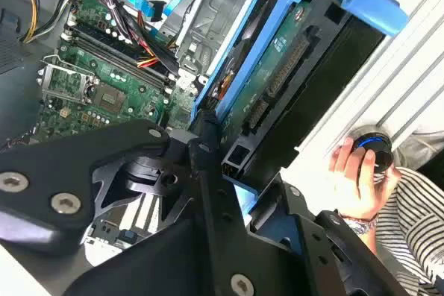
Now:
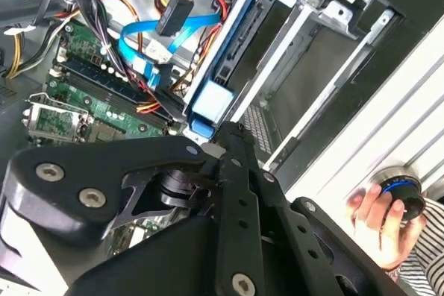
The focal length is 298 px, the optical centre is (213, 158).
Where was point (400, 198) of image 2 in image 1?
[371, 149]
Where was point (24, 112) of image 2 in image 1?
[39, 72]
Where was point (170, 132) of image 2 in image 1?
[166, 90]
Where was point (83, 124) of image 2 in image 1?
[90, 86]
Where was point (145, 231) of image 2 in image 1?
hidden
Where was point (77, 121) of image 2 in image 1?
[85, 82]
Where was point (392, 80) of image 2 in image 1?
hidden
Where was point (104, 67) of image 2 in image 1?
[108, 31]
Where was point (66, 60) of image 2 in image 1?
[75, 24]
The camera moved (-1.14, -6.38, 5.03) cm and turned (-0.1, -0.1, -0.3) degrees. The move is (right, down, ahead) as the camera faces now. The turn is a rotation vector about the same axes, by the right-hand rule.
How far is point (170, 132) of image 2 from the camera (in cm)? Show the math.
Match in image 1: (166, 90)
Lens distortion: small
Corrected for the turn = (166, 90) rotated by (0.1, 0.1, 0.3) degrees = (167, 89)
Parallax in y = 89 - 132 = -43 px
Pixels from centre = 89 - 158 = -69 px
Depth = (focal length · move down - pixels from centre · move ahead) / parallax = (298 · (-6.38) - (-69) · 5.03) / (-43) = (-1901.24 - (-347.07)) / (-43) = -1554.17 / (-43) = 36.1 cm
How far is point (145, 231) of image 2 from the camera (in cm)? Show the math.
Match in image 1: hidden, so can't triangulate
Depth ≈ 47.7 cm
